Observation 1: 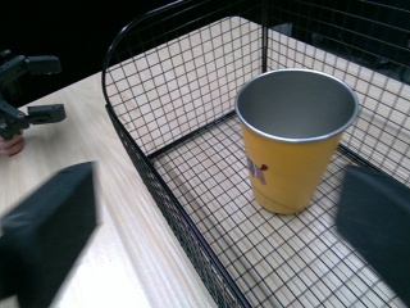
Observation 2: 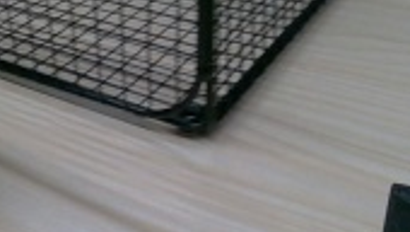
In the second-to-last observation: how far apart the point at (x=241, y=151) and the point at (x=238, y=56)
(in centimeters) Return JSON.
{"answer_cm": 22.1}

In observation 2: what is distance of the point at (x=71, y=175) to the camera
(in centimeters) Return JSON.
{"answer_cm": 21.0}

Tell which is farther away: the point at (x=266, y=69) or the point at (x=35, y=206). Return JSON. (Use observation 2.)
{"answer": "point at (x=266, y=69)"}

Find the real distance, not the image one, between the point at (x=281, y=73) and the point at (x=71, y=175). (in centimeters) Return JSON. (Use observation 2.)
{"answer_cm": 12.2}

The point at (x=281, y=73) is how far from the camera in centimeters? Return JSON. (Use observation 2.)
{"answer_cm": 27.7}

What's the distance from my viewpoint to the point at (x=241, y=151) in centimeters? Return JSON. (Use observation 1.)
{"answer_cm": 34.0}

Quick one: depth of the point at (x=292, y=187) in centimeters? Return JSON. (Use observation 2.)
{"answer_cm": 21.0}

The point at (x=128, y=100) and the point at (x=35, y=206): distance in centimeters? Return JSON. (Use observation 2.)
{"answer_cm": 7.7}

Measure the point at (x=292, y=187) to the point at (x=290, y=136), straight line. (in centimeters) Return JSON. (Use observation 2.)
{"answer_cm": 3.2}

